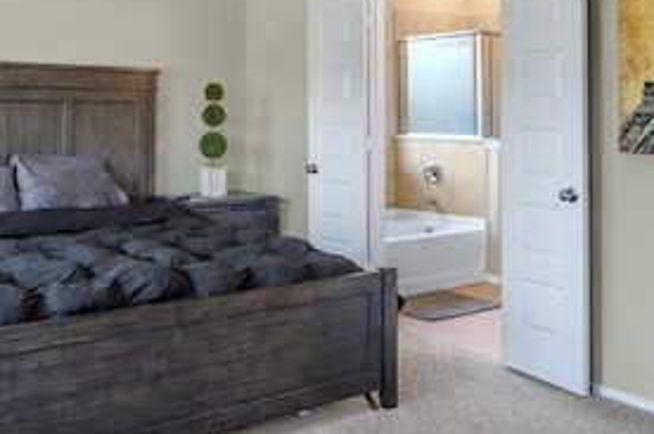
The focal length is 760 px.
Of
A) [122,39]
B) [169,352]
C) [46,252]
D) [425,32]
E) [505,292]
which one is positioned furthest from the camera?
[425,32]

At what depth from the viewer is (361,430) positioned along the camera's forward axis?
317 cm

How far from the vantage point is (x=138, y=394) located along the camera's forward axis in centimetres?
263

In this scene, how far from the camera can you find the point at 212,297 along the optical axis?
2.82 meters

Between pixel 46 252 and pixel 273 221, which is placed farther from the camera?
pixel 273 221

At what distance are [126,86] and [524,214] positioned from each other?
8.33 feet

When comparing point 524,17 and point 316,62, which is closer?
point 524,17

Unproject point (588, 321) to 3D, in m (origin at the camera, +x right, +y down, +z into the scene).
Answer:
(1.12, 0.43, 3.75)

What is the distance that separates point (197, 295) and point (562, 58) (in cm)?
199

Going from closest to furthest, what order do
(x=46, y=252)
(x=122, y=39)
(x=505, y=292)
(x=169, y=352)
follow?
(x=169, y=352) < (x=46, y=252) < (x=505, y=292) < (x=122, y=39)

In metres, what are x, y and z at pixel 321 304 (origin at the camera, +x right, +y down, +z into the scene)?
(-0.04, 0.33, 3.13)

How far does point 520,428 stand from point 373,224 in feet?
5.82

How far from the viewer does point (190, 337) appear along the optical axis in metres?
2.74

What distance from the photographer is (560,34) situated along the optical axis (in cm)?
360

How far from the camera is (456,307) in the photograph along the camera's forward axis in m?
5.28

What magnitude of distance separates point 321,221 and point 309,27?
1287 mm

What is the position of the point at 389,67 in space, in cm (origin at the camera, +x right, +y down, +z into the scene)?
(50, -123, 634)

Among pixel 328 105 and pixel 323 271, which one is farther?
pixel 328 105

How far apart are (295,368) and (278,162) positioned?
259 centimetres

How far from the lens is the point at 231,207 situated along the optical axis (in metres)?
4.98

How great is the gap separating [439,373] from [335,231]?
54.6 inches

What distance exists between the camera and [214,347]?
9.22ft

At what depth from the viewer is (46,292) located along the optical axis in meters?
2.50
